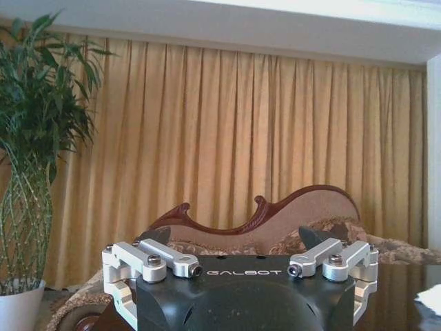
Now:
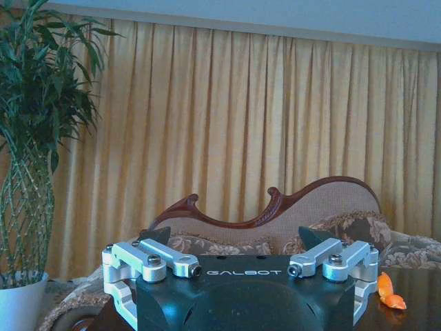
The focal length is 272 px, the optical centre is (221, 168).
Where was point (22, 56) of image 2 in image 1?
[24, 75]
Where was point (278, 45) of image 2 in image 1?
[264, 62]
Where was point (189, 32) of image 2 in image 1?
[181, 50]
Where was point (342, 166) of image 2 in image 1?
[325, 175]
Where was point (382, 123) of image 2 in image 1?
[360, 135]
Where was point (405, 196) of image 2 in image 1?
[383, 203]
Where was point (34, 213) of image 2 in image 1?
[33, 222]
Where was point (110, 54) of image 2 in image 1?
[105, 71]
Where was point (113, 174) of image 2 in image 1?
[107, 185]
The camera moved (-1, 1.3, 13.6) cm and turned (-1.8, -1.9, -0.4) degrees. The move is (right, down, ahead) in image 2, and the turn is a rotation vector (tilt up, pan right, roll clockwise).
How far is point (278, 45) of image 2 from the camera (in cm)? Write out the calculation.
Match in image 1: (264, 62)
Lens distortion: small
With the camera's turn undone = (264, 62) rotated by (1.8, 1.9, 0.4) degrees = (275, 52)
Parallax in y = 52 - 45 = 7 px, too small to triangulate
Depth by eye ≈ 245.8 cm
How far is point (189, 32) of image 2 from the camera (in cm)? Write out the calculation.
Match in image 1: (181, 50)
Lens distortion: small
With the camera's turn undone = (181, 50) rotated by (1.8, 1.9, 0.4) degrees = (191, 40)
Parallax in y = 40 - 32 = 8 px, too small to triangulate
Depth by eye ≈ 241.8 cm
